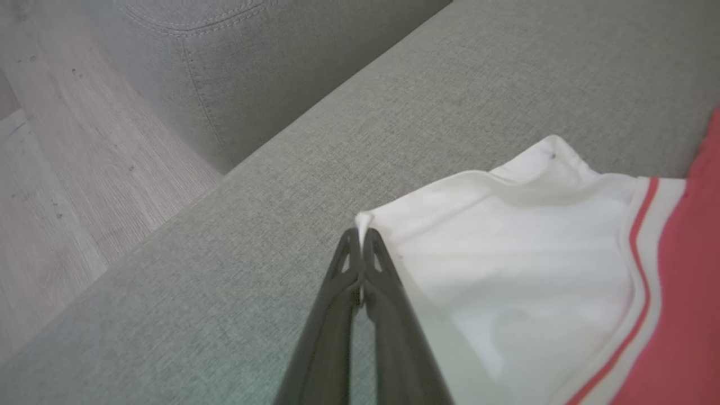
Prompt: Tell me how far into the scene the surface at x=526, y=342 sits, measured from the camera. I need it in cm. No need to be exact.
Response: 12

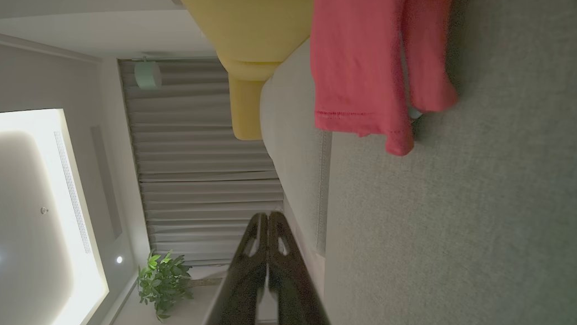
Prompt: Tell me how far into the scene the surface at x=260, y=161 sits, measured from the camera. I need it in cm. No need to be exact.
Response: 387

